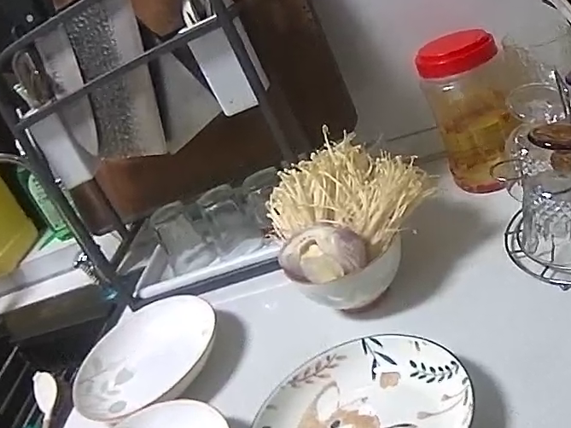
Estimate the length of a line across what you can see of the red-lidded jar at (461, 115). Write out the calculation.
Physical size: about 8.2 cm
Edge pixels: (436, 124), (506, 100)
Size in the image = sqrt((506 - 436)^2 + (124 - 100)^2) = 74 px
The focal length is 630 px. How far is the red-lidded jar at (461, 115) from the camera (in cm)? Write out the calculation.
Distance = focal length * physical size / size in the image = 630 * 8.2 / 74 = 69.8 cm
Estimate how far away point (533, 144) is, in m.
0.508
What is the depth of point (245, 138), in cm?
72.1
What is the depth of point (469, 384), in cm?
45.4
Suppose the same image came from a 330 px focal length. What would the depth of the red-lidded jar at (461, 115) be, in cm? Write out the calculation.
Distance = focal length * physical size / size in the image = 330 * 8.2 / 74 = 36.6 cm
